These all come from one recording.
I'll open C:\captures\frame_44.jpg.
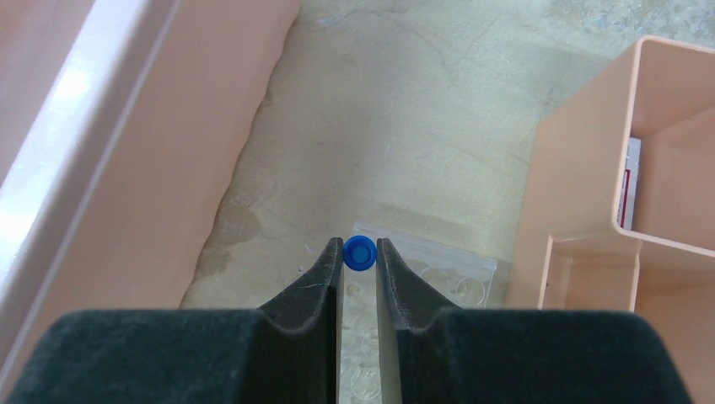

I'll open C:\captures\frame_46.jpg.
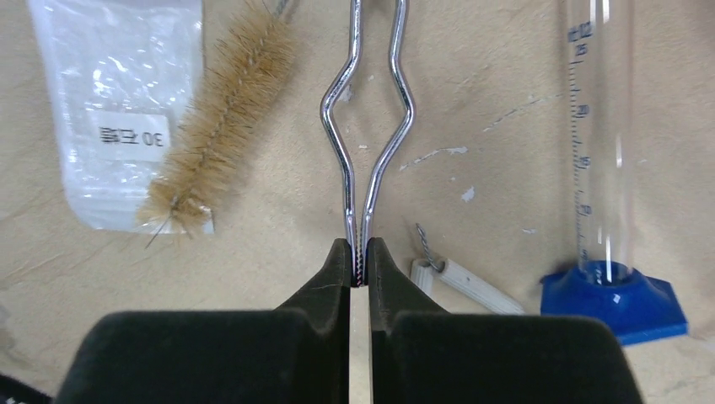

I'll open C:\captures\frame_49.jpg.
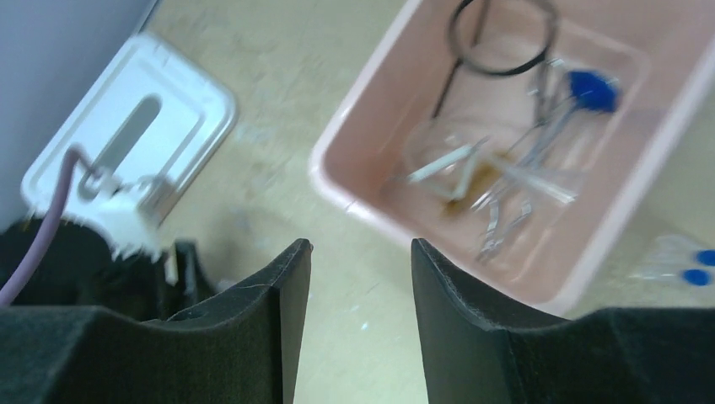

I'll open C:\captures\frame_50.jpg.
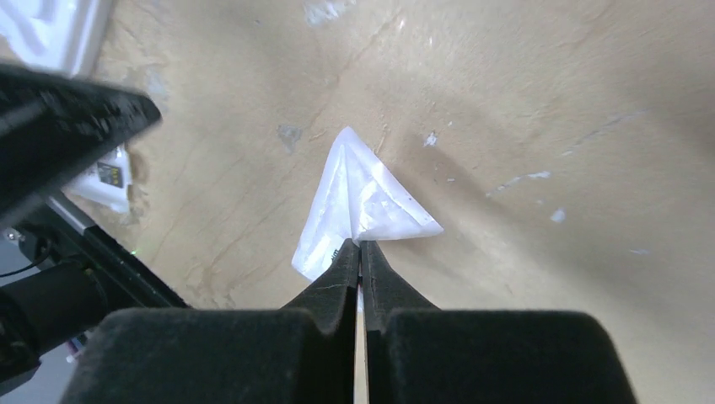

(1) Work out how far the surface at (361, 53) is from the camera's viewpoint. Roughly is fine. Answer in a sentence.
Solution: I'd say 19 centimetres.
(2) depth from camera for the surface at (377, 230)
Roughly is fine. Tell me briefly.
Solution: Roughly 14 centimetres.
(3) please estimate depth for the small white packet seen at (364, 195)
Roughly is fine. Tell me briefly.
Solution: 14 centimetres.
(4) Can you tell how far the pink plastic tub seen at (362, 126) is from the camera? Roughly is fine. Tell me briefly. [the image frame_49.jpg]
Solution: Around 32 centimetres.
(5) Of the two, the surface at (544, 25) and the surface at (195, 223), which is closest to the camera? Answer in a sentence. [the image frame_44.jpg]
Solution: The surface at (195, 223) is in front.
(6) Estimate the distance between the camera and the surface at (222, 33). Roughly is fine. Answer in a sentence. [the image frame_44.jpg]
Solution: It's roughly 13 centimetres from the lens.
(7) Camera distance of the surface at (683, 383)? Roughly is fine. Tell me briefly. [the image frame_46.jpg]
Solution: Looks like 22 centimetres.
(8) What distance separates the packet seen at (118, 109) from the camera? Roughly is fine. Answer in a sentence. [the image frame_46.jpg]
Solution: It's about 14 centimetres away.
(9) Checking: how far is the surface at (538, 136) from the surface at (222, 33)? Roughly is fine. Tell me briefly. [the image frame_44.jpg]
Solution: About 19 centimetres, straight-line.
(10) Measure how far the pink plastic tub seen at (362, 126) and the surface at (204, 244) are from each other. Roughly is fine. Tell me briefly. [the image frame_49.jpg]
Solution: Estimated: 27 centimetres.
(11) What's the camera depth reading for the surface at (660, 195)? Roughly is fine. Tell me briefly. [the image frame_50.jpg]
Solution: About 16 centimetres from the camera.
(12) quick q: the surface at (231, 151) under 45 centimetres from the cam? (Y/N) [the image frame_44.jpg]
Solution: Y
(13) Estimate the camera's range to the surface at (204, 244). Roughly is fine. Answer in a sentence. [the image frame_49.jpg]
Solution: I'd estimate 46 centimetres.
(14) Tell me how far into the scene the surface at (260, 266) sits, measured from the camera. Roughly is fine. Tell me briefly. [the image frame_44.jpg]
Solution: 22 centimetres from the camera.
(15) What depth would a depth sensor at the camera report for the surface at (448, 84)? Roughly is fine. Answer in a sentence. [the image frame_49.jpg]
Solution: I'd say 40 centimetres.
